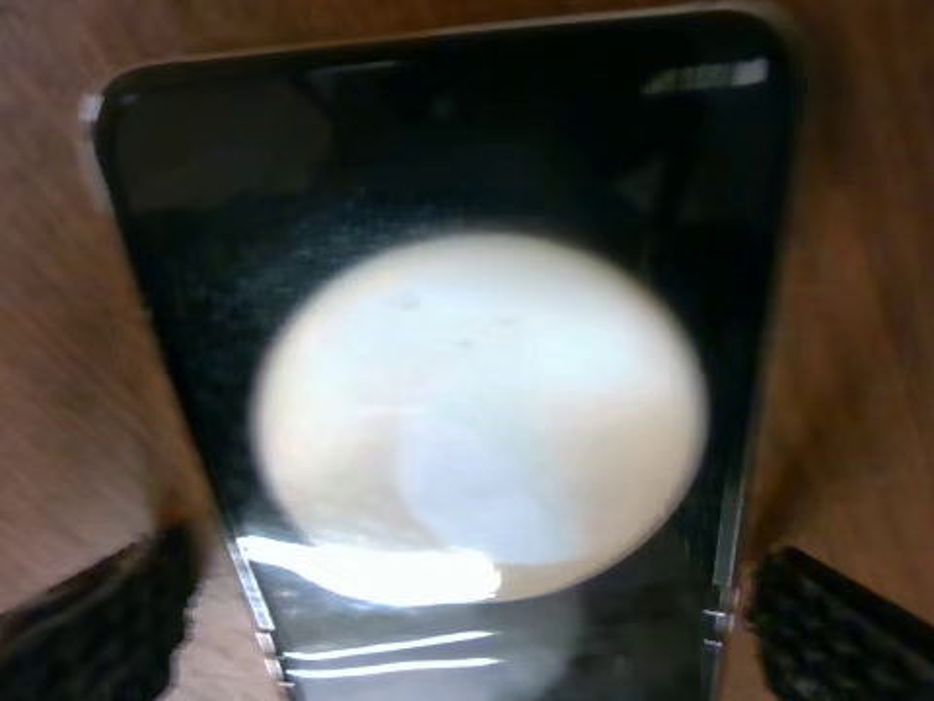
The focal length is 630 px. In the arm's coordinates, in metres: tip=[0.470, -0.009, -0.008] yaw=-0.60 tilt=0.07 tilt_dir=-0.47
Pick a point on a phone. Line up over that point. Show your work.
Phone: pixel (596, 127)
Where the gripper would land: (476, 565)
Offset right in the picture ≈ 0.013 m
Offset up in the picture ≈ 0.064 m
Picture right, in the arm's axes = (cos(yaw), sin(yaw)) = (cos(-0.60), sin(-0.60)) = (0.825, -0.565)
Picture up, in the arm's axes = (-sin(yaw), cos(yaw)) = (0.565, 0.825)
Move = offset right × picture right + offset up × picture up = 0.013 × (0.825, -0.565) + 0.064 × (0.565, 0.825) = (0.047, 0.045) m
New position = tip + move = (0.470, -0.009) + (0.047, 0.045) = (0.517, 0.036) m
Distance to move = √(0.047² + 0.045²) = 0.065 m
Lined up already (within 0.02 m)? 0.065 ≥ 0.02, so no
